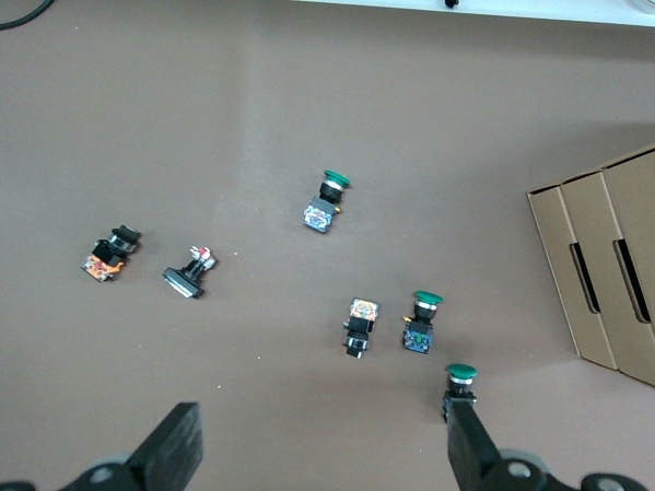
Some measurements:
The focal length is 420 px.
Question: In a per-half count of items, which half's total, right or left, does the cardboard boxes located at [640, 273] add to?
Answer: right

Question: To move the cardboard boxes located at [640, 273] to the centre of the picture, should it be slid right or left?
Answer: left

